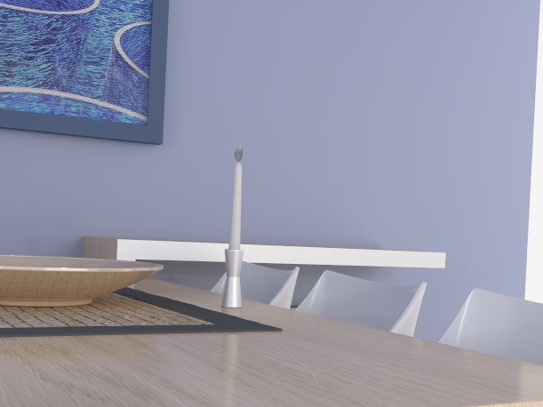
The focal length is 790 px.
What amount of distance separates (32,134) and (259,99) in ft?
2.91

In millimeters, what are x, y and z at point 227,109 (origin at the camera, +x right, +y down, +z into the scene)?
(-173, -369, 3175)

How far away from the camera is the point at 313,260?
9.22 feet

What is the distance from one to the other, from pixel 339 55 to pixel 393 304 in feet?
5.89

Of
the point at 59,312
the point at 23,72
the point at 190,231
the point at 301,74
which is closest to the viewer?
the point at 59,312

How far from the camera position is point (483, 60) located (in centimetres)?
376

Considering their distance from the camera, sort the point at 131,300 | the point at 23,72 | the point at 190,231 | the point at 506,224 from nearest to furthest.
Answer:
the point at 131,300 → the point at 23,72 → the point at 190,231 → the point at 506,224

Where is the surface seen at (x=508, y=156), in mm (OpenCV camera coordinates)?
(1168, -232, 3819)

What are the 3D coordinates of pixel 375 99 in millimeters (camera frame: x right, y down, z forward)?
(459, -460, 3481)

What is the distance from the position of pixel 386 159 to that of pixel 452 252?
57cm

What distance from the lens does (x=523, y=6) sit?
3.87m

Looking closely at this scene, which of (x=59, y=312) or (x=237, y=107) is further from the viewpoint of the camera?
(x=237, y=107)

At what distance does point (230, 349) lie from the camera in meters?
1.07

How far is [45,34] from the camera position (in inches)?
111

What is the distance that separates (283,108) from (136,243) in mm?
1024

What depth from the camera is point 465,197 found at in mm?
3698

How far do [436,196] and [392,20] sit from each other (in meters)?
0.82

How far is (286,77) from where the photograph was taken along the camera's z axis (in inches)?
130

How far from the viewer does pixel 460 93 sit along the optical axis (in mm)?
3690

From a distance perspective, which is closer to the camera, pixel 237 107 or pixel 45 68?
pixel 45 68

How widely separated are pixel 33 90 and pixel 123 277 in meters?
1.50

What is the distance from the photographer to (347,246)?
3.41 meters
